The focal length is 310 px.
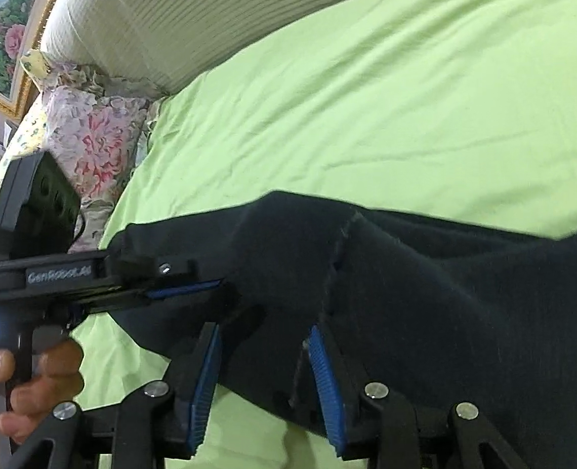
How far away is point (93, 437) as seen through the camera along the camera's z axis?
0.184 feet

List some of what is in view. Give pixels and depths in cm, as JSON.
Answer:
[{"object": "green bed", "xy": [419, 94], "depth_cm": 21.7}, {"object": "flowery pillow", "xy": [100, 140], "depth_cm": 47.5}, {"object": "dark pants", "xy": [470, 297], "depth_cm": 13.7}]

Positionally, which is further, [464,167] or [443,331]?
[464,167]

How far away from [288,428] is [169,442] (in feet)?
0.449

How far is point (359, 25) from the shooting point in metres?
0.275

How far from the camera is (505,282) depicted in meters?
0.133

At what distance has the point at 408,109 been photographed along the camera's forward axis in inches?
8.60

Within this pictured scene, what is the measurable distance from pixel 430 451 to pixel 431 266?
0.107 metres

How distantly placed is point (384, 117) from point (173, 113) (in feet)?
1.278

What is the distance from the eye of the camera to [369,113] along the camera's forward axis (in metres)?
0.241

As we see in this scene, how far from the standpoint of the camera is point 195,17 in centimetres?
36.4

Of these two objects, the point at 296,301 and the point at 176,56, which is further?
the point at 176,56

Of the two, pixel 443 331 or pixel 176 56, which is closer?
pixel 443 331

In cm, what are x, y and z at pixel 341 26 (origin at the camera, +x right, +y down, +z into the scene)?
(6.5, -23.5, 29.0)

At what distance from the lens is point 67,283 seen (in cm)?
11.7

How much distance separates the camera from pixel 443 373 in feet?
0.424

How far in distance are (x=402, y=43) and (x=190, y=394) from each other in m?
0.310

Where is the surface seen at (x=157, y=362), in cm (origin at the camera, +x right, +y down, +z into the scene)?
(-12.6, 12.4, 26.3)
